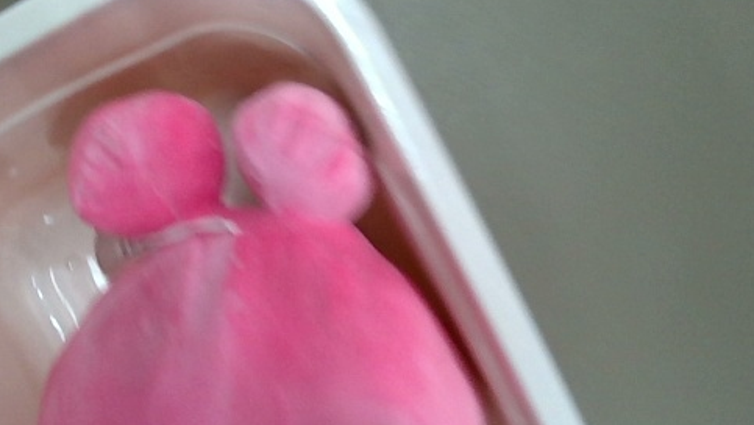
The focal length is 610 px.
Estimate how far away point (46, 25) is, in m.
0.183
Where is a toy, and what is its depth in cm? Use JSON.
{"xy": [266, 397], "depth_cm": 18.7}
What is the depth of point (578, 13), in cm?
32.0
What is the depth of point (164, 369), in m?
0.190
